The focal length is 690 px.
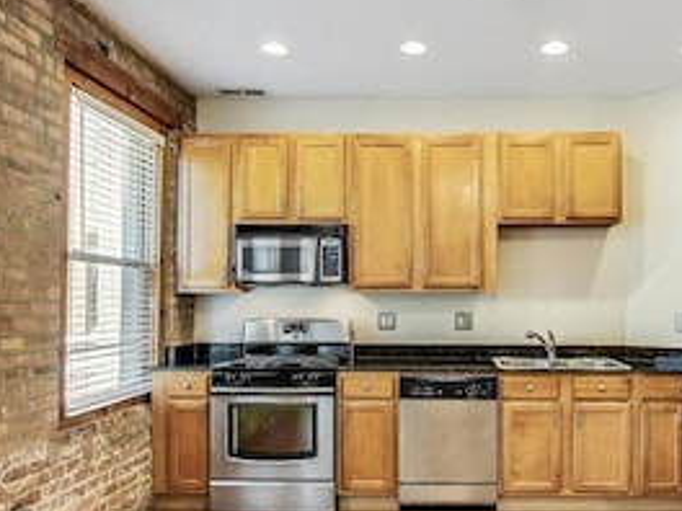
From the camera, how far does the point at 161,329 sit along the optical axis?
4597mm

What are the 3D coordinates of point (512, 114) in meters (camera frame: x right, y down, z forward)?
(1.21, -0.95, 4.77)

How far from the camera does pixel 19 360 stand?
9.94 feet

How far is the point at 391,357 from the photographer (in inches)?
186

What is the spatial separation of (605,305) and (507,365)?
0.92 meters

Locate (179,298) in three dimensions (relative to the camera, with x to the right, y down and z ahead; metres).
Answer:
(-1.05, 0.32, 4.87)

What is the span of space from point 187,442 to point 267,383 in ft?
2.03

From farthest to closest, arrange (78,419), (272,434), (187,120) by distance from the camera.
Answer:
(187,120) > (272,434) > (78,419)

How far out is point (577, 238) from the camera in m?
4.65

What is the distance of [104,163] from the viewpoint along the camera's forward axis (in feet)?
13.3

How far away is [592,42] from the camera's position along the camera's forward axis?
3699 millimetres

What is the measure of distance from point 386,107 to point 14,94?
8.03 ft

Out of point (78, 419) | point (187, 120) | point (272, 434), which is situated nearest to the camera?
point (78, 419)

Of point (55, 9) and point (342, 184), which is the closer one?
point (55, 9)

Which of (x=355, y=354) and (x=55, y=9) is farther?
(x=355, y=354)

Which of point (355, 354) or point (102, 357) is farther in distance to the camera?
point (355, 354)

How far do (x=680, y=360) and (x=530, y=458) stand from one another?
1141 millimetres

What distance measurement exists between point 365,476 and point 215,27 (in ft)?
8.63

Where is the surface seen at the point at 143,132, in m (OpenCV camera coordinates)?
(-1.13, -0.69, 4.47)

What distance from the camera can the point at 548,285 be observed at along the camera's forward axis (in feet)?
15.3

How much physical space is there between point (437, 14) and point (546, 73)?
1.09 m

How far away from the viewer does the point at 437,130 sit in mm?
4826

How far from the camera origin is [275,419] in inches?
165
